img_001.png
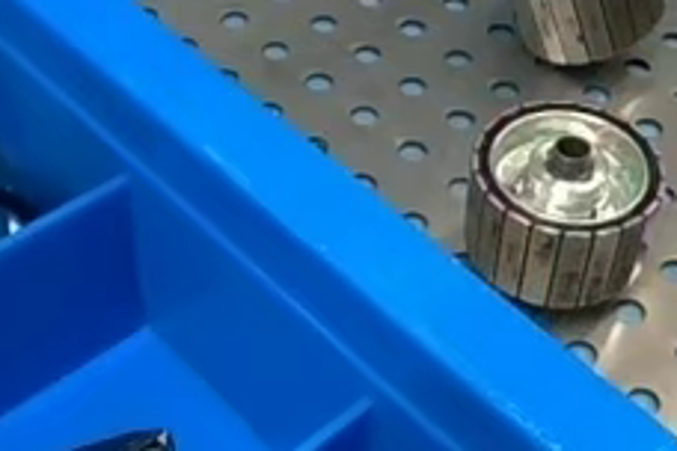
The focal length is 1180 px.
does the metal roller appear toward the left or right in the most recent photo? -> right
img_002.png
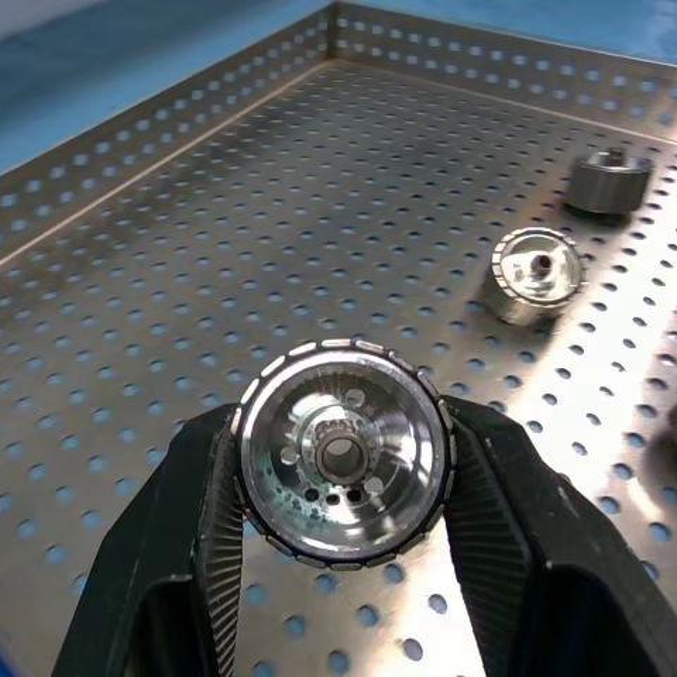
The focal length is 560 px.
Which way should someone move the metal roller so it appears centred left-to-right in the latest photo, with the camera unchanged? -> left
